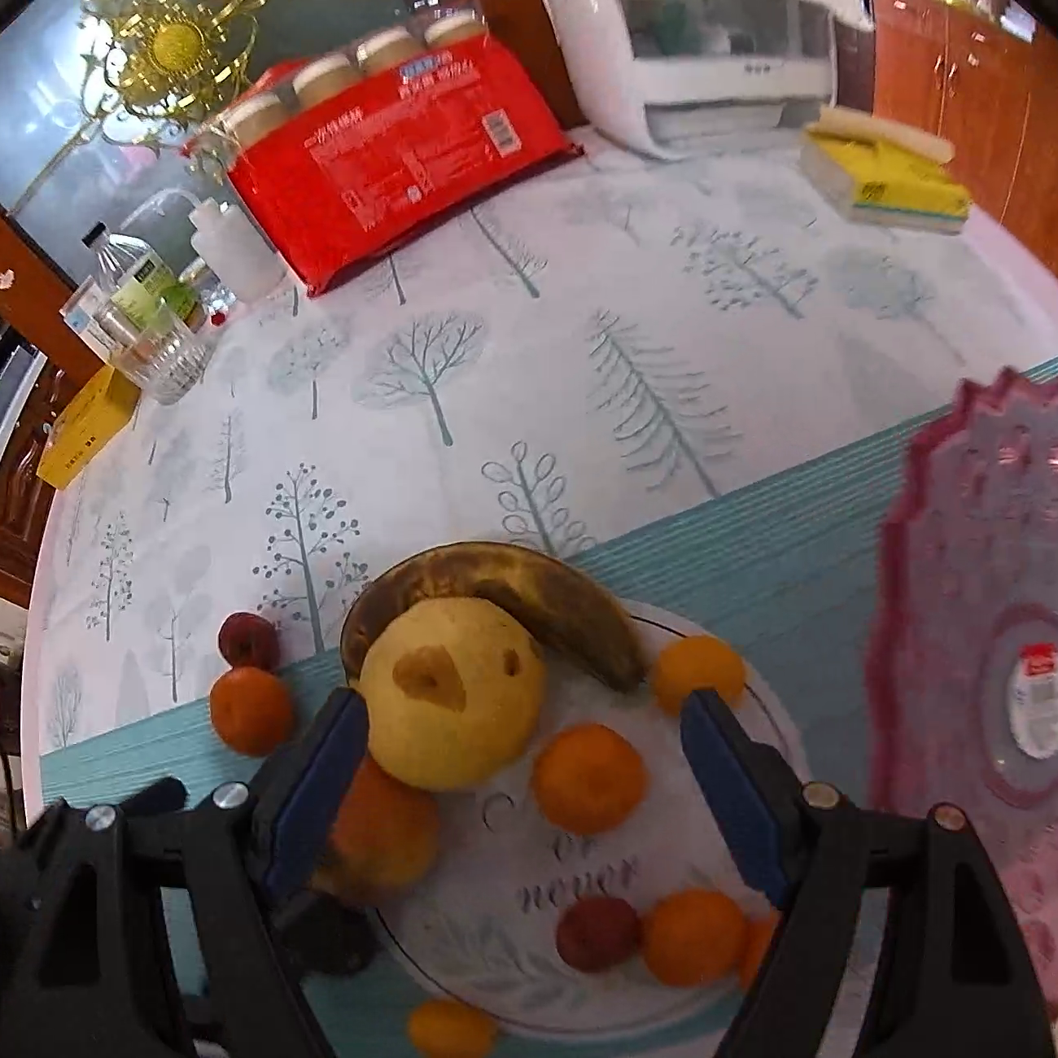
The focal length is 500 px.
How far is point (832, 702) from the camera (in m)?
0.17
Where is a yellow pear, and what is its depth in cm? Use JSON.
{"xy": [452, 677], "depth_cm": 15.7}
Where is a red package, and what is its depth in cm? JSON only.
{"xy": [370, 163], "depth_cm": 29.2}
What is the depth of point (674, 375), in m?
0.24
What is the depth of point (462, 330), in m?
0.30
